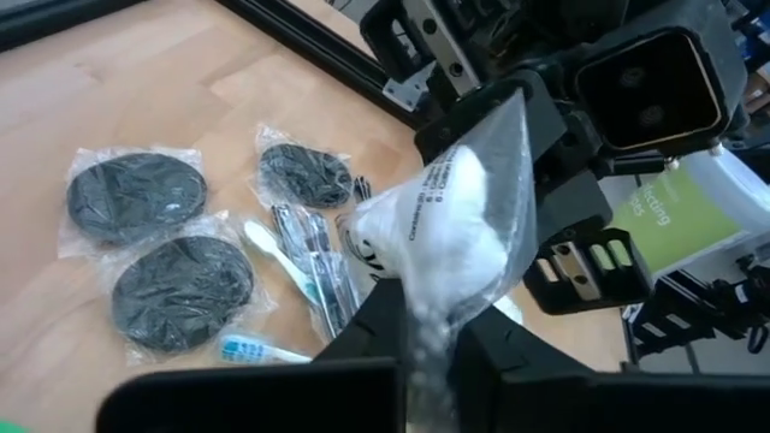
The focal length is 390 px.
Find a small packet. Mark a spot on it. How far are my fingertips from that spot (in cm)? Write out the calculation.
Where the fingertips would meet: pixel (424, 288), depth ≈ 11.0 cm
Small packet: pixel (303, 176), depth ≈ 38.6 cm
Forward = object depth − fingertip depth = 38.6 − 11.0 = 27.6 cm
Right of the fingertips ≈ -9.4 cm
Down from the fingertips ≈ -6.3 cm
Total distance = √(forward² + right² + down²) = √(27.6² + (-9.4)² + (-6.3)²) = 29.8 cm
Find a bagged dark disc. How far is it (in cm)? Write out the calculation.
Location: (181, 294)
Edge pixels: (133, 340), (229, 244)
Size in the image = √((229 − 133)² + (340 − 244)²) = 136 px
Actual size ≈ 9.1 cm
Depth = focal length × actual size / size in the image = 390 × 9.1 / 136 = 26.1 cm
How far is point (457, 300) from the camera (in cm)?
8.4
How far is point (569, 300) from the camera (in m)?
0.207
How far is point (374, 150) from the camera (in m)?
0.482
